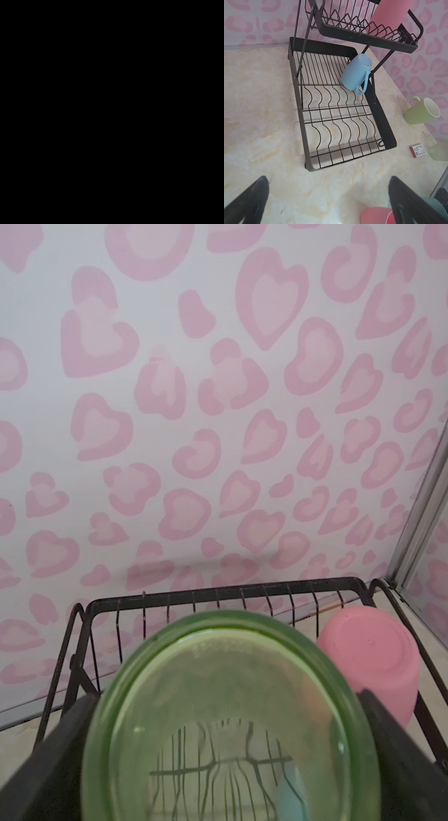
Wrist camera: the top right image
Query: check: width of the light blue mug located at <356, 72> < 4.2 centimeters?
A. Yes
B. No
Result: B
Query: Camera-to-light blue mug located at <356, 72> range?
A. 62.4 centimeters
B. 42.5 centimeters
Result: B
